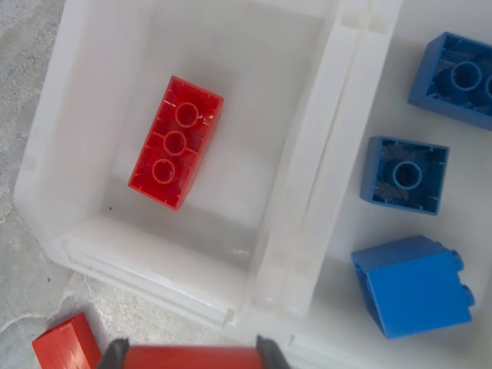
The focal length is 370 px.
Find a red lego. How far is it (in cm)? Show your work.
Pixel: (189, 110)
Edges: (153, 199), (199, 87)
Size in pixels = √((199 − 153)² + (199 − 87)²) = 121 px
Actual size ≈ 6.4 cm
Depth = focal length × actual size / size in pixels = 370 × 6.4 / 121 = 19.6 cm
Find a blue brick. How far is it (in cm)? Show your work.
Pixel: (404, 167)
Edges: (398, 207), (409, 141)
Size in pixels = √((409 − 398)² + (207 − 141)²) = 67 px
Actual size ≈ 3.1 cm
Depth = focal length × actual size / size in pixels = 370 × 3.1 / 67 = 17.1 cm
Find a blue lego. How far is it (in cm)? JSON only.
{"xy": [478, 83], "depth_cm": 17.6}
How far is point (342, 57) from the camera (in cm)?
13.6
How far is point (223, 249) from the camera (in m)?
0.22
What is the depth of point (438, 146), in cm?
17.7
